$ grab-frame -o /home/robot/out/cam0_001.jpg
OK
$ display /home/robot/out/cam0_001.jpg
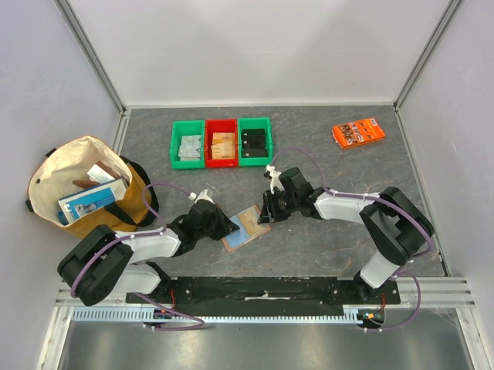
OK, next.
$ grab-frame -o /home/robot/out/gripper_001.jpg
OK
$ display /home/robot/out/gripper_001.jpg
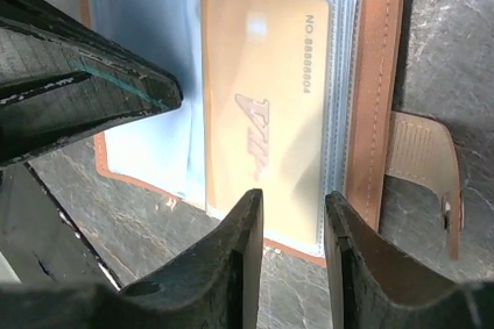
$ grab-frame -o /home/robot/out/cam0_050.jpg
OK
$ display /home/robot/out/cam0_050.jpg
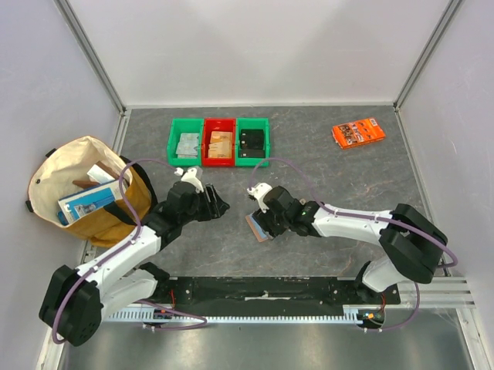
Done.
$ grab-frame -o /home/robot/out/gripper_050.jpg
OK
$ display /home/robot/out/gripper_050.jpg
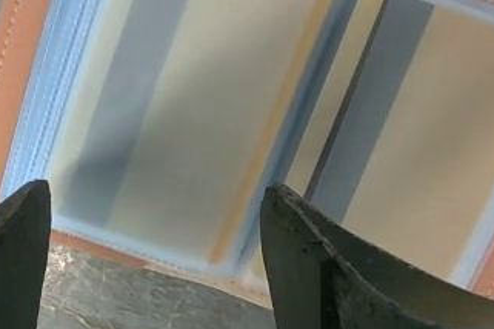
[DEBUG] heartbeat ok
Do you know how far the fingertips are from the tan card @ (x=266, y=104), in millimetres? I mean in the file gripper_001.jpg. 37
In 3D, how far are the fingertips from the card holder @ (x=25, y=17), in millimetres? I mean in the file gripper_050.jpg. 58
